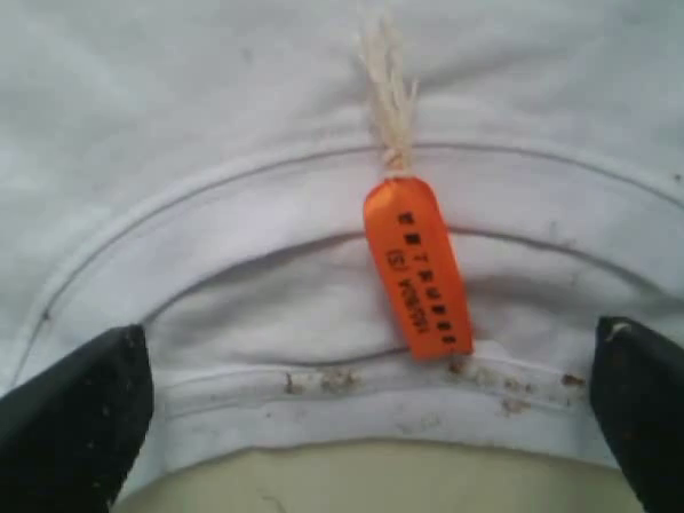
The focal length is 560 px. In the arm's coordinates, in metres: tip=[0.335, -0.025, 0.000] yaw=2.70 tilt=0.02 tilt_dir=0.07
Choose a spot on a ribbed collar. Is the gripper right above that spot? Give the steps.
Ribbed collar: at (286, 394)
Going straight down, the gripper lands at: (371, 343)
Error right in the image ≈ -0.020 m
Error up in the image ≈ -0.016 m
Image right, in the arm's axes = (cos(yaw), sin(yaw)) = (cos(2.70), sin(2.70)) = (-0.904, 0.427)
Image up, in the arm's axes = (-sin(yaw), cos(yaw)) = (-0.427, -0.904)
Move = error right × image right + error up × image up = -0.020 × (-0.904, 0.427) + (-0.016) × (-0.427, -0.904) = (0.025, 0.006) m
Target = tip + move = (0.335, -0.025) + (0.025, 0.006) = (0.360, -0.019) m
Distance to move = √(0.025² + 0.006²) = 0.026 m
Lined up (within 0.02 m)? 0.026 ≥ 0.02, so no
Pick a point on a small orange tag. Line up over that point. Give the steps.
Small orange tag: at (418, 267)
Going straight down, the gripper lands at: (371, 343)
Error right in the image ≈ 0.009 m
Error up in the image ≈ 0.024 m
Image right, in the arm's axes = (cos(yaw), sin(yaw)) = (cos(2.70), sin(2.70)) = (-0.904, 0.427)
Image up, in the arm's axes = (-sin(yaw), cos(yaw)) = (-0.427, -0.904)
Move = error right × image right + error up × image up = 0.009 × (-0.904, 0.427) + 0.024 × (-0.427, -0.904) = (-0.018, -0.018) m
Target = tip + move = (0.335, -0.025) + (-0.018, -0.018) = (0.317, -0.043) m
Distance to move = √((-0.018)² + (-0.018)²) = 0.025 m
Lined up to begin with (within 0.02 m)? 0.025 ≥ 0.02, so no
